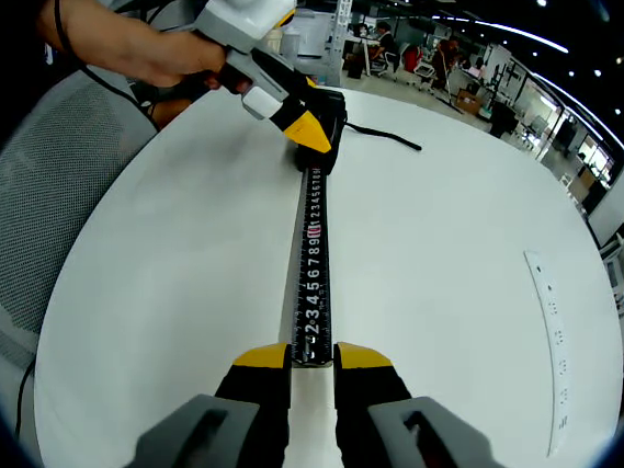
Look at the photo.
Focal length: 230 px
**Question:** What is the distance between the camera and the spot at pixel (369, 43)? (Unit: inches) Leave out the unit.
**Answer:** 111.3

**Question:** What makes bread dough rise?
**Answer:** Yeast

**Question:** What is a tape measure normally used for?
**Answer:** It is used for measuring lengths and distances.

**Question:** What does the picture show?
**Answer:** A gripper with yellow-tipped fingers holds the end of a black numbered tape over a white table, while a person's hand holds another gripper at the far end, with an office in the background.

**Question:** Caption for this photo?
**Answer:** Two grippers hold a black tape measure stretched out over a white table.

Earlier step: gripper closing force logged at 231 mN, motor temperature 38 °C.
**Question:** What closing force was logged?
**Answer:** The logged closing force was 231 mN.

**Question:** does the point near (314, 259) sit further than 10 in away from the lens
True or false?
**Answer:** False

